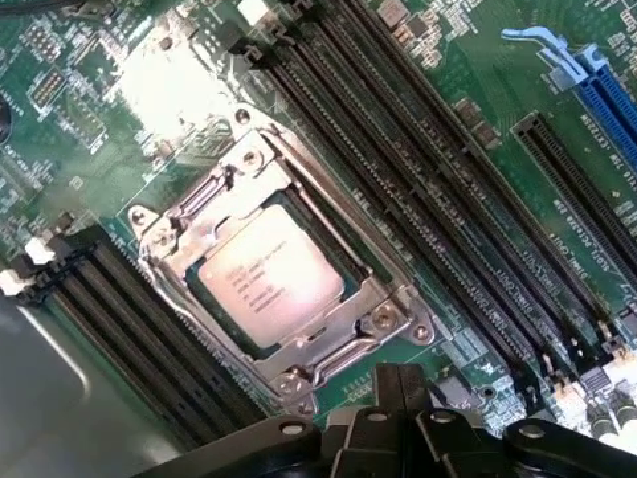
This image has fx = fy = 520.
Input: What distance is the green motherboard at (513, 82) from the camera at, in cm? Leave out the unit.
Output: 15.0
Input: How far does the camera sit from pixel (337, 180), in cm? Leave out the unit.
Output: 17.1
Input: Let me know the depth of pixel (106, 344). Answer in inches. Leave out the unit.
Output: 8.3
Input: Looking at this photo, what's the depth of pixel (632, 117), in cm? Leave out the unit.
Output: 13.4
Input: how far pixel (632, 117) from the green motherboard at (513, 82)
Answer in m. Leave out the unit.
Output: 0.034
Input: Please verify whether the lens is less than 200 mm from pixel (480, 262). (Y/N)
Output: Y
